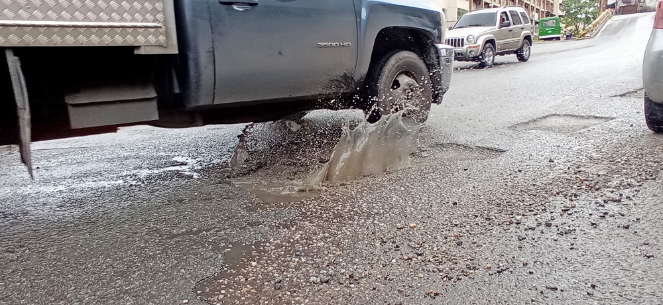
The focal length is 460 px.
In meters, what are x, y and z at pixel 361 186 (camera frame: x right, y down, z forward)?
(0.23, 0.26, 3.54)

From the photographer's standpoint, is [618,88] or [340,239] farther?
[618,88]

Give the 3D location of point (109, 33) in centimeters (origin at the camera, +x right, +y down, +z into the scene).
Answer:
(-121, -65, 251)

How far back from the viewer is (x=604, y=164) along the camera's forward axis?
3709 millimetres

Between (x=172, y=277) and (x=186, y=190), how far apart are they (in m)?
1.44

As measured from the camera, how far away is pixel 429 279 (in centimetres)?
218

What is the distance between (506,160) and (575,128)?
1.49 meters

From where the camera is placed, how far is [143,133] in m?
6.08

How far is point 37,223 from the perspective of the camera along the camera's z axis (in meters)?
3.09

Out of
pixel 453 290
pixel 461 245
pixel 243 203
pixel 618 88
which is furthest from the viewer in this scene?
pixel 618 88

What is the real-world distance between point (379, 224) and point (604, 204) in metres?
1.45

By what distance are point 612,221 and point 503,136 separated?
2269 millimetres

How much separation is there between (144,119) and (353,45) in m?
1.83

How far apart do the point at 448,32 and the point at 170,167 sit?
13574mm

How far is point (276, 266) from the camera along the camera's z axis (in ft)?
7.72

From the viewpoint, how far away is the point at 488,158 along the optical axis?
13.5 ft

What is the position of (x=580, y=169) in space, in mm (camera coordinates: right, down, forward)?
(1964, 133, 3646)

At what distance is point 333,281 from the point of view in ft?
7.21

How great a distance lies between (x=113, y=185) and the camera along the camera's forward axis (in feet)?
12.7

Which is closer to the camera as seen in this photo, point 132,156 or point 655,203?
point 655,203

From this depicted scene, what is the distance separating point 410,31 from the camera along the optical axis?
15.6 ft

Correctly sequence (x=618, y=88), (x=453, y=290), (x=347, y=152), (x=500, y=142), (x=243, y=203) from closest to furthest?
(x=453, y=290) < (x=243, y=203) < (x=347, y=152) < (x=500, y=142) < (x=618, y=88)

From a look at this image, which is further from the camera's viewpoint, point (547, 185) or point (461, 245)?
point (547, 185)
